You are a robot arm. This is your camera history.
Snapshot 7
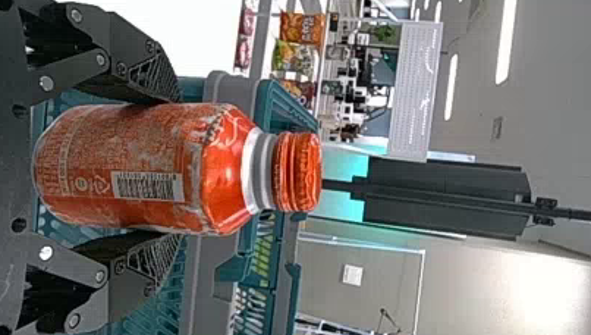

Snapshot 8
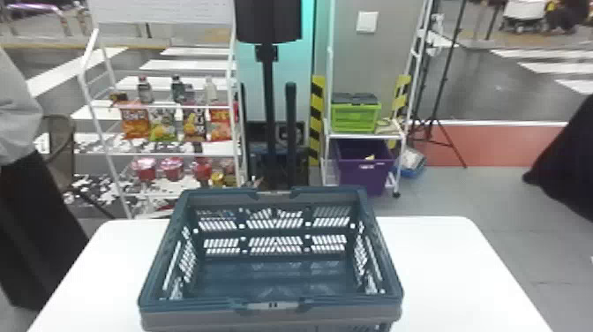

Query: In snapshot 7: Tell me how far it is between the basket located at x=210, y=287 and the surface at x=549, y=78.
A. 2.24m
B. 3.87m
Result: B. 3.87m
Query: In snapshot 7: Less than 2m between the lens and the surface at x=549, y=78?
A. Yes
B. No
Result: B. No
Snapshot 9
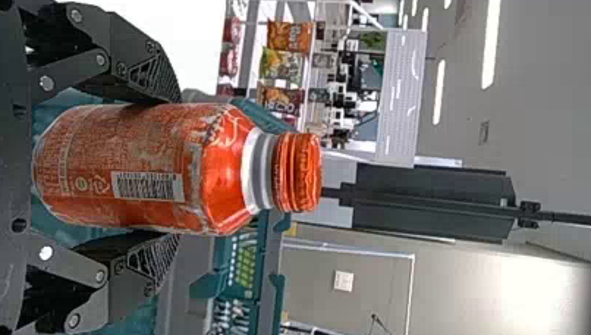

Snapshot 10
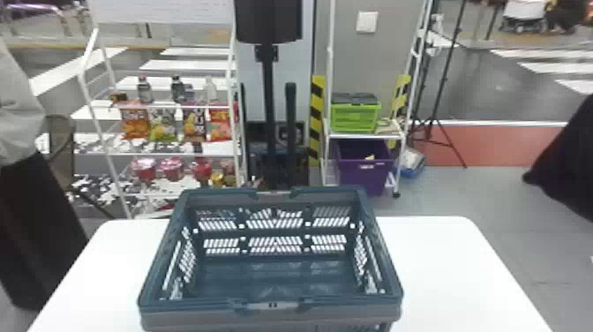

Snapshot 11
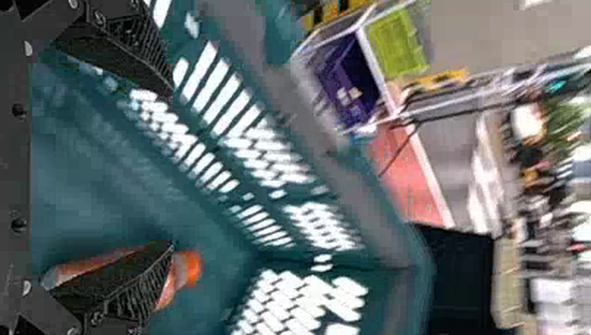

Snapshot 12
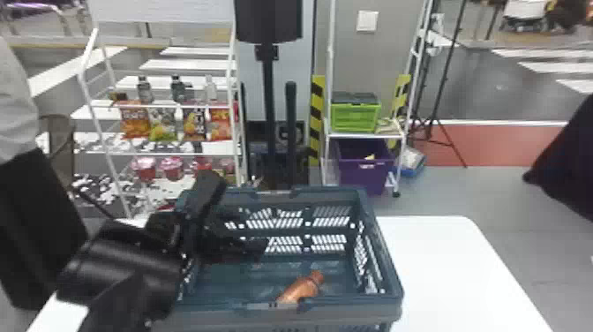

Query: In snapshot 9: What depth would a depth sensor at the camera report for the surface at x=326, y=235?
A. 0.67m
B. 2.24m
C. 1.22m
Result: B. 2.24m
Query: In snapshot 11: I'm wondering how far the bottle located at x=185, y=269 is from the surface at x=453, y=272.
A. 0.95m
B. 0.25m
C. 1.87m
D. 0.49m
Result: C. 1.87m
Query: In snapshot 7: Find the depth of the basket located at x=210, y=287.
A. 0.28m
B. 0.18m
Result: A. 0.28m
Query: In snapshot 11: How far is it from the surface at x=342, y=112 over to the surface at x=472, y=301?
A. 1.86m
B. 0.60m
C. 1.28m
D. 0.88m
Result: C. 1.28m
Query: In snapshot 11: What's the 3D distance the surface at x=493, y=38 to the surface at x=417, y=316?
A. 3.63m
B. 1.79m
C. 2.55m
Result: B. 1.79m
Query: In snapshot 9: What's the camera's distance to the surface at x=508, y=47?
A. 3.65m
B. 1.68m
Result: A. 3.65m
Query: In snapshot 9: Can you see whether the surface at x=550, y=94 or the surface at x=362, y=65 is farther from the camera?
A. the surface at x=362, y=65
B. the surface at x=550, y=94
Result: A. the surface at x=362, y=65
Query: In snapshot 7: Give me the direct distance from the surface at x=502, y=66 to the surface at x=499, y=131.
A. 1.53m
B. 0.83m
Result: B. 0.83m
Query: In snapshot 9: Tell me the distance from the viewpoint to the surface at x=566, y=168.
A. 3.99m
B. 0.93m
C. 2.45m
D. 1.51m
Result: C. 2.45m
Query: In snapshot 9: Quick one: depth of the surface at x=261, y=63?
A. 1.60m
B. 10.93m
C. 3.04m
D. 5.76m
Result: A. 1.60m
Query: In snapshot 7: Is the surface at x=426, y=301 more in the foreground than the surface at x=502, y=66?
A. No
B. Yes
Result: B. Yes
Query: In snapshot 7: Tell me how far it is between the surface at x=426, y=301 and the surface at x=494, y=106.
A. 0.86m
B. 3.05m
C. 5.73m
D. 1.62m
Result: B. 3.05m
